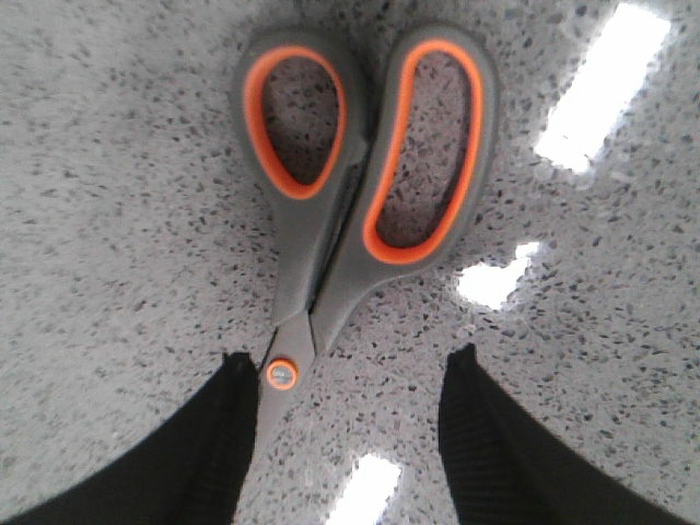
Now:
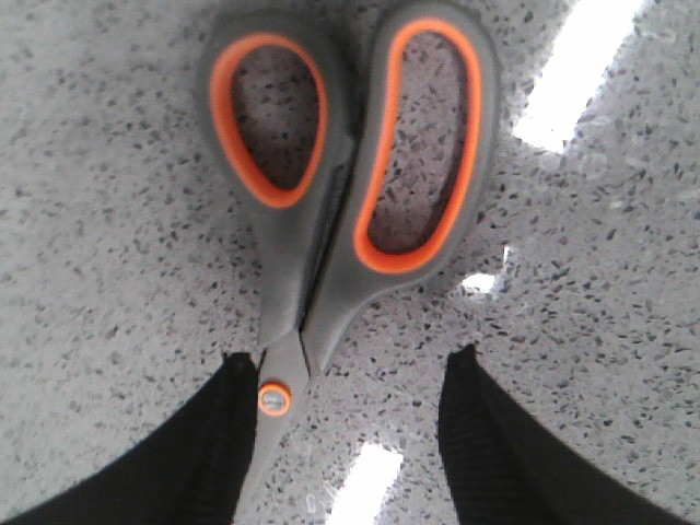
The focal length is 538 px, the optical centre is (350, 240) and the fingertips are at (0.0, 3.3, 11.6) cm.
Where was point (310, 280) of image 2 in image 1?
[321, 267]
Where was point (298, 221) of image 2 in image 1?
[314, 212]
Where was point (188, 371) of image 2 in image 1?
[205, 345]
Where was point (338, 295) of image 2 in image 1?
[346, 282]
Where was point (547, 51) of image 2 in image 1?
[544, 74]
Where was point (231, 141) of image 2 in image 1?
[259, 138]
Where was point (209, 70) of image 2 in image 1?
[244, 75]
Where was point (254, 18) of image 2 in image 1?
[286, 31]
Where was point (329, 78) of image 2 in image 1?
[349, 86]
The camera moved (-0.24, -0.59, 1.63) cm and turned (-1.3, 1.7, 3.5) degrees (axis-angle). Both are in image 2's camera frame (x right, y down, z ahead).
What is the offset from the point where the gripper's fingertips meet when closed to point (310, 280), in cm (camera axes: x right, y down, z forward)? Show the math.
In image 1: (321, 267)
Lens distortion: small
With the camera's turn undone = (321, 267) rotated by (1.3, -1.7, -3.5) degrees = (306, 257)
Disparity in y = 257 − 280 = -23 px
Pixels from centre = 257 − 240 = 17 px
Depth = (focal length × move down − pixels from centre × move ahead) / disparity = (538 × (-0.59) − 17 × 1.63) / (-23) = (-317.42 − 27.71) / (-23) = -345.13 / (-23) = 15.0 cm
Right of the camera = (x − centre x) × depth / focal length = (310 − 350) × 15.0 / 538 = -1.1 cm
Down from the camera = (y − centre y) × depth / focal length = (280 − 240) × 15.0 / 538 = 1.1 cm
From the fingertips = (right, down, depth) − fingertips = (-1.1, 1.1, 15.0) − (0.0, 3.3, 11.6) = (-1.1, -2.2, 3.4) cm
Between the fingers? no
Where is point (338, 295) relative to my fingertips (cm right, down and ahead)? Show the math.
In image 1: (346, 282)
Lens distortion: small
With the camera's turn undone = (346, 282) rotated by (1.3, -1.7, -3.5) degrees = (332, 270)
Disparity in y = 270 − 295 = -25 px
Pixels from centre = 270 − 240 = 30 px
Depth = (focal length × move down − pixels from centre × move ahead) / disparity = (538 × (-0.59) − 30 × 1.63) / (-25) = (-317.42 − 48.9) / (-25) = -366.32 / (-25) = 14.7 cm
Right of the camera = (x − centre x) × depth / focal length = (338 − 350) × 14.7 / 538 = -0.3 cm
Down from the camera = (y − centre y) × depth / focal length = (295 − 240) × 14.7 / 538 = 1.5 cm
From the fingertips = (right, down, depth) − fingertips = (-0.3, 1.5, 14.7) − (0.0, 3.3, 11.6) = (-0.3, -1.8, 3.1) cm
Between the fingers? no
